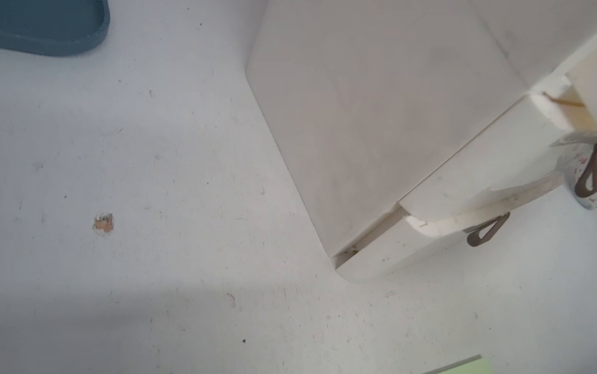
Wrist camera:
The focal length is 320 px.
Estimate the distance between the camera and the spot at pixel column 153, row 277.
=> 17.6 cm
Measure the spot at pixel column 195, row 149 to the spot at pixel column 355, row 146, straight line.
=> 10.9 cm
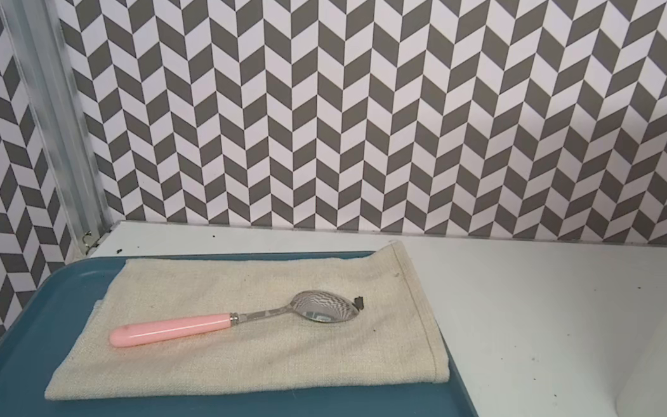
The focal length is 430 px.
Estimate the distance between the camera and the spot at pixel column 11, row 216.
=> 38.4 cm
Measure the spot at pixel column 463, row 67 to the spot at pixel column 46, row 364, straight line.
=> 44.2 cm
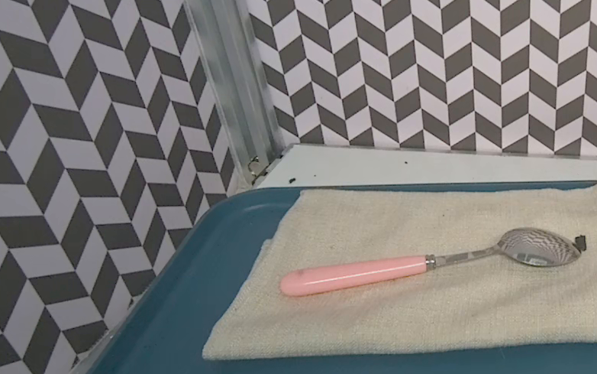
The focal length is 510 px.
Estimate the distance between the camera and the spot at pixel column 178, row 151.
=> 49.6 cm
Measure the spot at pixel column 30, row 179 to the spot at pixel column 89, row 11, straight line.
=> 10.9 cm
